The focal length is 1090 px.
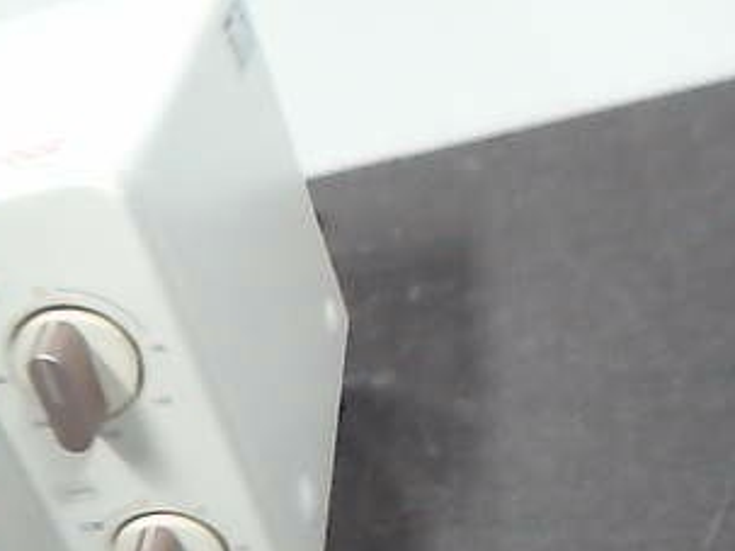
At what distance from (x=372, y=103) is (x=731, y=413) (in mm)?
375

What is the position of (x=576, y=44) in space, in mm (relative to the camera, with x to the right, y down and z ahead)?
(133, -147, 721)

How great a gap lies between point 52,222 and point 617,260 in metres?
0.36

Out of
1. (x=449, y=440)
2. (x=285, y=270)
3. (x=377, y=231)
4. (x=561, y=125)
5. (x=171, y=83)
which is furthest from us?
(x=561, y=125)

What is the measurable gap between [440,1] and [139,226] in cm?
47.4

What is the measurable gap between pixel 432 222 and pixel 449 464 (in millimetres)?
230

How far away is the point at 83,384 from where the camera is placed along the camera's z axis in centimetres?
28.5

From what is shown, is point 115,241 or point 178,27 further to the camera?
point 178,27

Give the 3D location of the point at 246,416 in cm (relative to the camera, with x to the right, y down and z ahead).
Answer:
(-3.6, 4.2, 32.4)

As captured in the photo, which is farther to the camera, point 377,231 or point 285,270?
point 377,231

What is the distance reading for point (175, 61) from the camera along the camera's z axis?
0.34 meters

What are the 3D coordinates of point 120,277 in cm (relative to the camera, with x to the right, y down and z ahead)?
(-6.4, 0.1, 28.1)

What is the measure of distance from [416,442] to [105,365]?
21.2cm

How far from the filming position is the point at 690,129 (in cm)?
67.5

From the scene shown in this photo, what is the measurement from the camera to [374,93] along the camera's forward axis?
2.436 feet

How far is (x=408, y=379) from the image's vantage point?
0.52 m

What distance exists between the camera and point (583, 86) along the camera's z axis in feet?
2.41

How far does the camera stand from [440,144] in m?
0.76

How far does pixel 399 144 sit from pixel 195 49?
407 mm

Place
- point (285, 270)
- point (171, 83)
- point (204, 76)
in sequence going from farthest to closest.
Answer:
1. point (285, 270)
2. point (204, 76)
3. point (171, 83)

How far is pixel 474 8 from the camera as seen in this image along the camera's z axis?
711 mm

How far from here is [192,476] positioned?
0.31m

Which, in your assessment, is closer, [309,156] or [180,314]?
[180,314]
